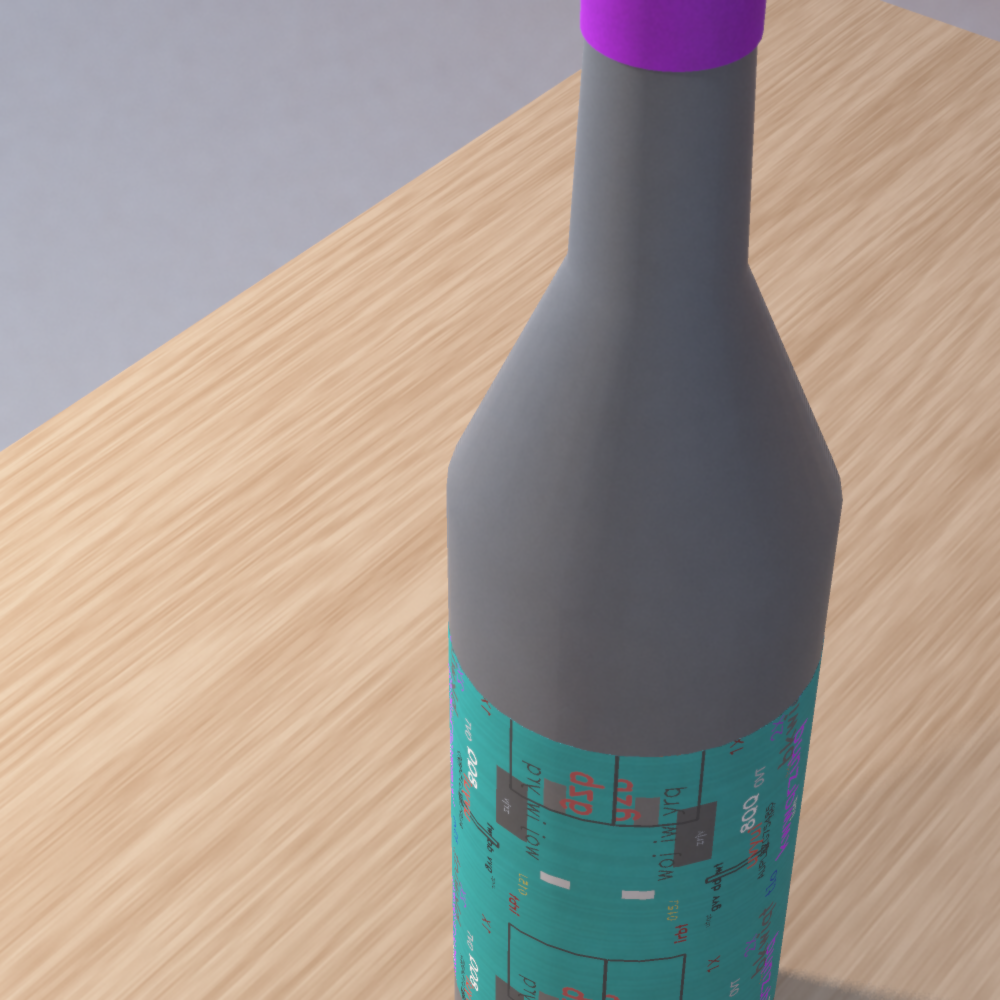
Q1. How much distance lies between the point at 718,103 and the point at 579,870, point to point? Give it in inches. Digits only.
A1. 6.5

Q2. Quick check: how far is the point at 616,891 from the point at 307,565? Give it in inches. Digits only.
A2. 10.1

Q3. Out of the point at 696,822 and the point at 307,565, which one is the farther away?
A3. point at 307,565

